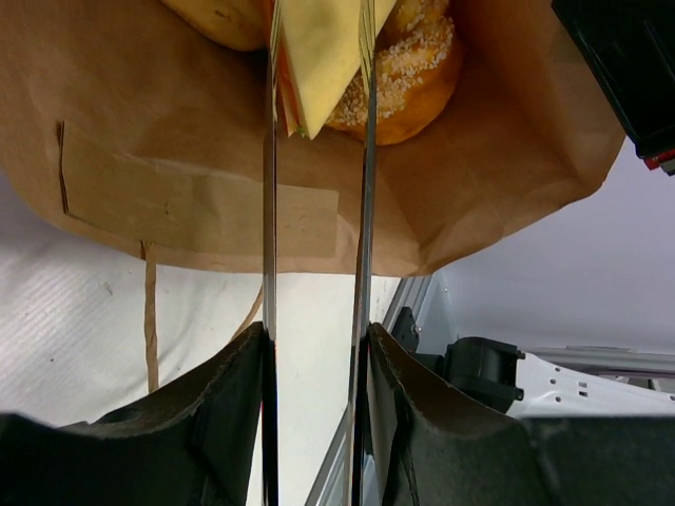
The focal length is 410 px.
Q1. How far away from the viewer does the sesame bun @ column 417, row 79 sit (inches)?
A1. 10.3

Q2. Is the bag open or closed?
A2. The bag is open, with food visible inside.

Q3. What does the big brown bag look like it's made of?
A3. brown paper

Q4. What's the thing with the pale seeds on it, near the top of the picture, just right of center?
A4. a seeded bread roll

